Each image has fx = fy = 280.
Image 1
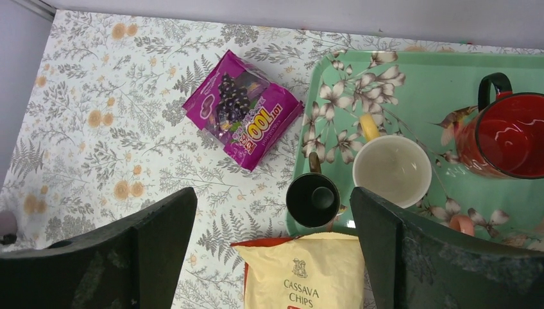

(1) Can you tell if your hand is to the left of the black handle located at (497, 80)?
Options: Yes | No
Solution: Yes
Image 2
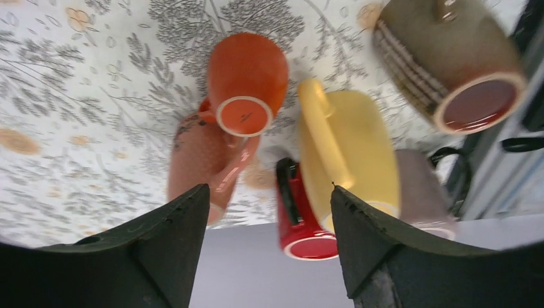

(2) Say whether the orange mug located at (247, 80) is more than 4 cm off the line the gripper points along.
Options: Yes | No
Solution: No
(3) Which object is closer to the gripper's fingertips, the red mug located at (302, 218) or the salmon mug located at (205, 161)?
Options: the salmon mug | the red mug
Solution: the salmon mug
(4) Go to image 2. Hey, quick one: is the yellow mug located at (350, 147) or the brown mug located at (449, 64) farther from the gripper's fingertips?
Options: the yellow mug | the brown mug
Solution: the brown mug
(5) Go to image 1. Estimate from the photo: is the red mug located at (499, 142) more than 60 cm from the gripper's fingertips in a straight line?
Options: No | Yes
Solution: No
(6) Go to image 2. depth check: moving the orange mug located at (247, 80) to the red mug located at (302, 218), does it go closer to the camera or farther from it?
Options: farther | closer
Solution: farther
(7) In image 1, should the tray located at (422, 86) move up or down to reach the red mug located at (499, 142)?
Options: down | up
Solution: down
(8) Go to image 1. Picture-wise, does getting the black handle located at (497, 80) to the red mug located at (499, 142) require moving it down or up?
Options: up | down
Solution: down
